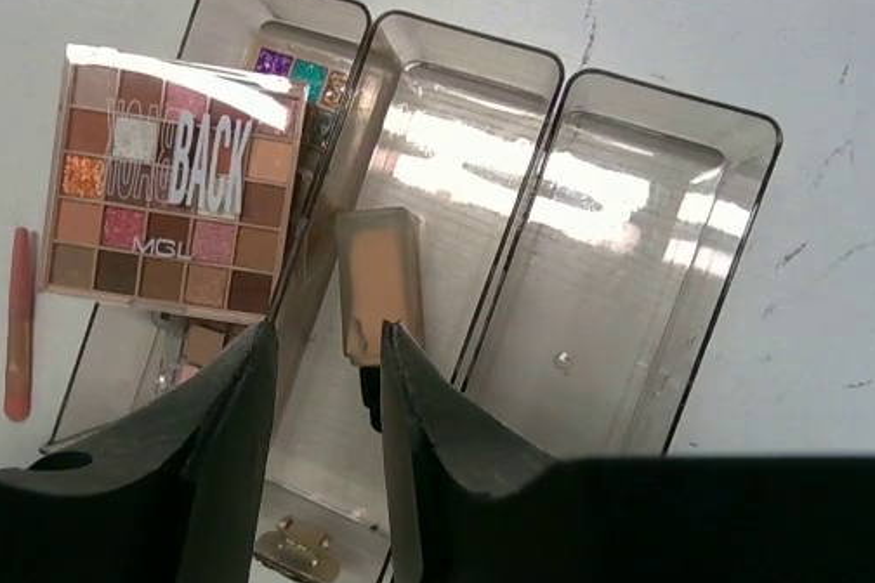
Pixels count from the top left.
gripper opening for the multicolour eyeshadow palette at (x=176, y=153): 102 millimetres
